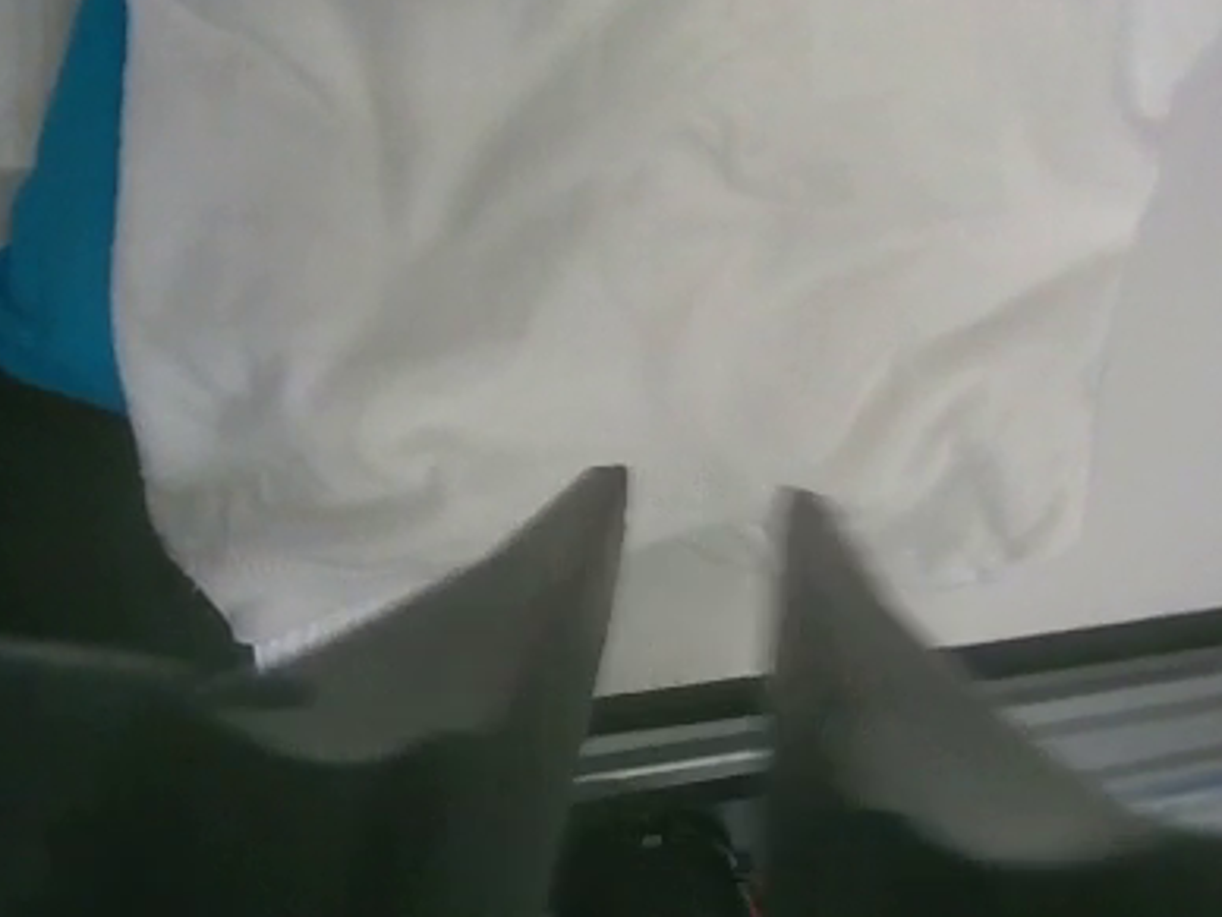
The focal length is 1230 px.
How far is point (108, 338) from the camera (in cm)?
24.3
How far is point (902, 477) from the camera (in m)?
0.29
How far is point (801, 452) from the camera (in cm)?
27.6
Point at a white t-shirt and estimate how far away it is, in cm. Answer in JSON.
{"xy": [640, 121], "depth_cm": 22.2}
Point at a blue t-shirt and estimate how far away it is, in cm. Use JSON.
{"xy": [55, 263], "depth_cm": 24.0}
